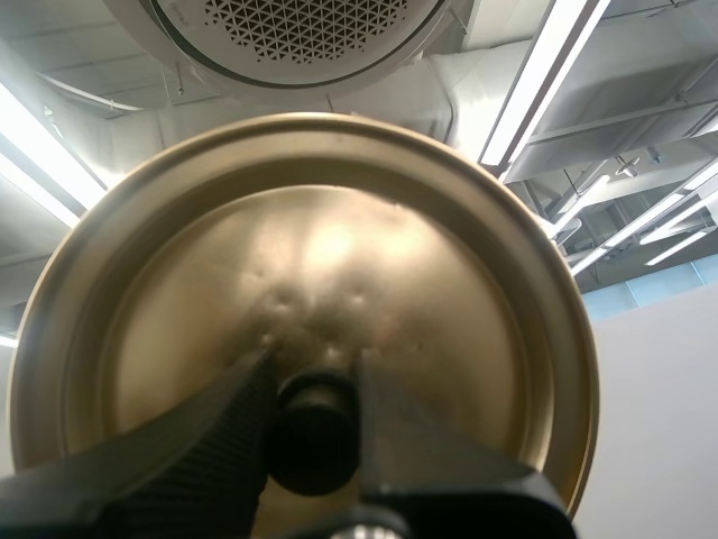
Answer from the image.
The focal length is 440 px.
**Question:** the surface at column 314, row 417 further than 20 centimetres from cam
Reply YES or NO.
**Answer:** NO

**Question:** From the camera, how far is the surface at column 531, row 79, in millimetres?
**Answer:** approximately 1577 millimetres

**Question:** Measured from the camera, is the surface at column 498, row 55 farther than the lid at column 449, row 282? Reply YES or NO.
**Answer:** YES

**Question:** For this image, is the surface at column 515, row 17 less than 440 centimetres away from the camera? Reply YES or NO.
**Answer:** YES

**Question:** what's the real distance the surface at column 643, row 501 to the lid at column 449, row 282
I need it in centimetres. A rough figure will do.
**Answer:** approximately 55 centimetres

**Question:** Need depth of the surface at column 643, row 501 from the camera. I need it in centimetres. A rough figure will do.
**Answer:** approximately 52 centimetres

